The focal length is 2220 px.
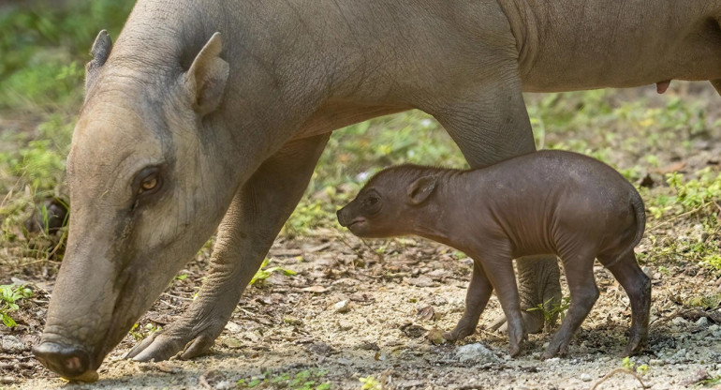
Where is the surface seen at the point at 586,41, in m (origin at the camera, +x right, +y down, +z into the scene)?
(1.19, -0.81, 11.73)

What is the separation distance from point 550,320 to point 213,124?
2.40 m

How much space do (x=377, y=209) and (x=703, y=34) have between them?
2429mm

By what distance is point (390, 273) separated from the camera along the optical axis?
571 inches

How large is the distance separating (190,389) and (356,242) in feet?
20.4

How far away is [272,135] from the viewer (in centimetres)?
1026

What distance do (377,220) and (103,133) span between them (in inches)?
91.7

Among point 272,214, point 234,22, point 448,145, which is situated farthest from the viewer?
point 448,145

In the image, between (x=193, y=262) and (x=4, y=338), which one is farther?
(x=193, y=262)

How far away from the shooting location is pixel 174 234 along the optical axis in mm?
9500

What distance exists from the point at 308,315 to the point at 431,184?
2.20 metres

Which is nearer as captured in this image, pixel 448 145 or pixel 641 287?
pixel 641 287

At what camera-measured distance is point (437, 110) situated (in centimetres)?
1093

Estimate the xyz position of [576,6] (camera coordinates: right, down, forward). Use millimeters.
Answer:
(1124, -982, 11562)

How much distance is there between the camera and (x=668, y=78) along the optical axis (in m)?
12.7

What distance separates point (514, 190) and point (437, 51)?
2.74ft

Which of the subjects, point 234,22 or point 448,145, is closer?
point 234,22

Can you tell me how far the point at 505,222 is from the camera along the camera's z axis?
1042cm

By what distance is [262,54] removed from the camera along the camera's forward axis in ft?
33.0

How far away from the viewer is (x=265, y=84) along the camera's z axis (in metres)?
10.1

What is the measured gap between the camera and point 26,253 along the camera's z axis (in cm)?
1441

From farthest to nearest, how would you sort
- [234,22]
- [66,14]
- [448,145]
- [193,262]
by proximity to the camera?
1. [66,14]
2. [448,145]
3. [193,262]
4. [234,22]

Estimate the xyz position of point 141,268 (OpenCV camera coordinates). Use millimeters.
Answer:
(-927, 312, 9414)
